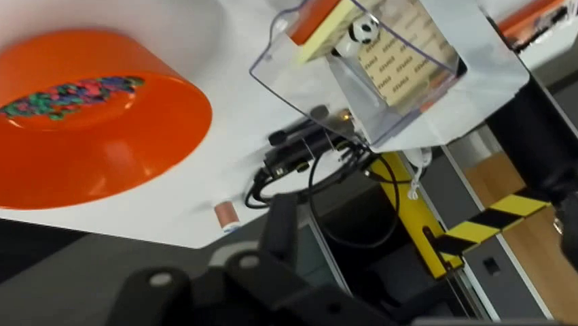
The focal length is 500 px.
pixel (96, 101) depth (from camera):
42.1 centimetres
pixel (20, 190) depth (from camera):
39.7 centimetres
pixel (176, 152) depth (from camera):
43.9 centimetres
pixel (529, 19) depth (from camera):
62.8 centimetres
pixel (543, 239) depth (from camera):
362.4 centimetres
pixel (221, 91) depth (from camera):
50.8 centimetres
